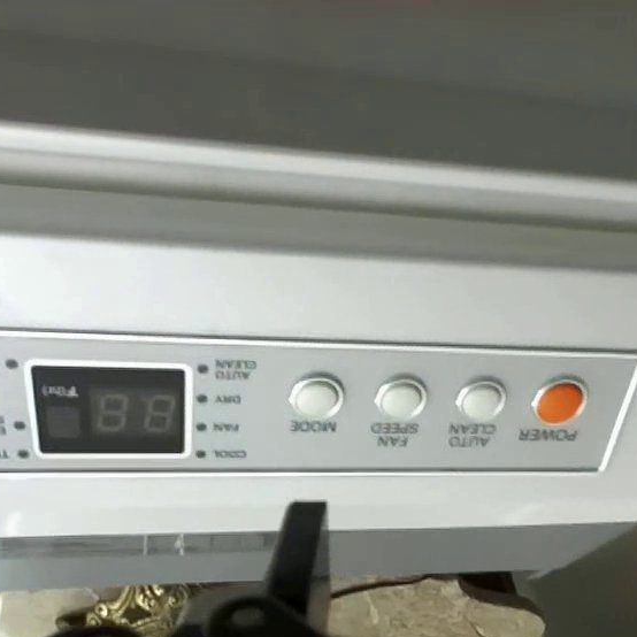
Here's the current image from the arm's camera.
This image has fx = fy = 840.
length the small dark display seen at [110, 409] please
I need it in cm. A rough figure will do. The estimated length of the small dark display seen at [110, 409] is 4 cm.
